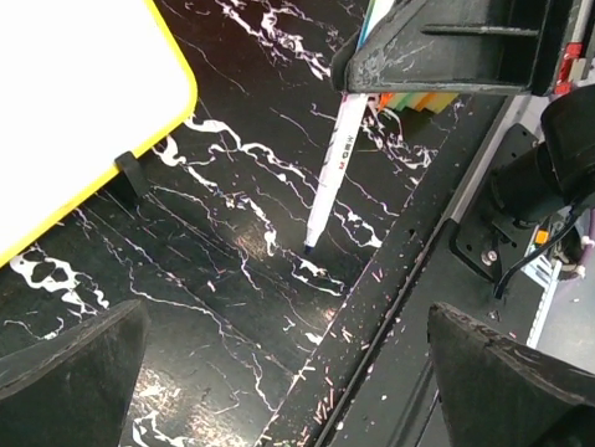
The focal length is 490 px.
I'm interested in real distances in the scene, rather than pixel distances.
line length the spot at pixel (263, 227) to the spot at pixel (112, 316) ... 26.2 cm.
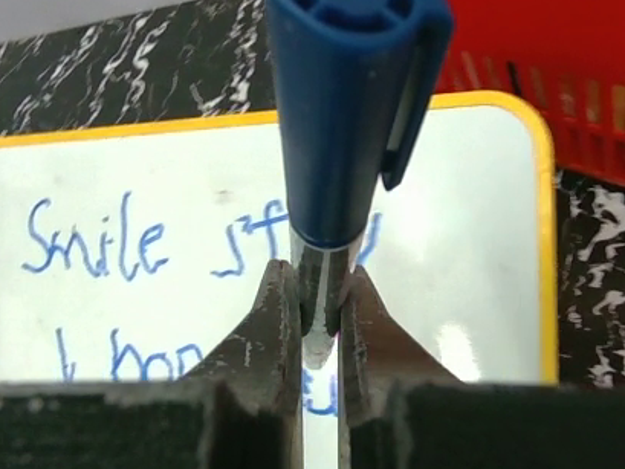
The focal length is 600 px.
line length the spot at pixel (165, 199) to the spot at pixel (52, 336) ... 10.8 cm.
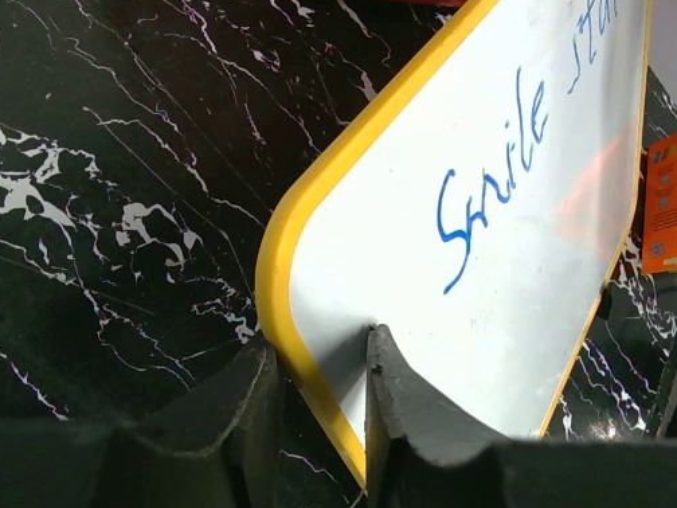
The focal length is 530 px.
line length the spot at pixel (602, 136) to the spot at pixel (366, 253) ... 24.5 cm.
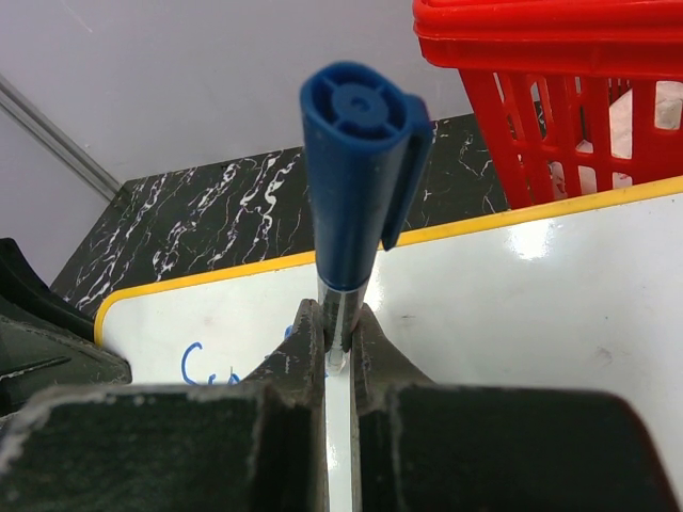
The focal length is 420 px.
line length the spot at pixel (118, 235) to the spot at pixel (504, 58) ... 66.5 cm.
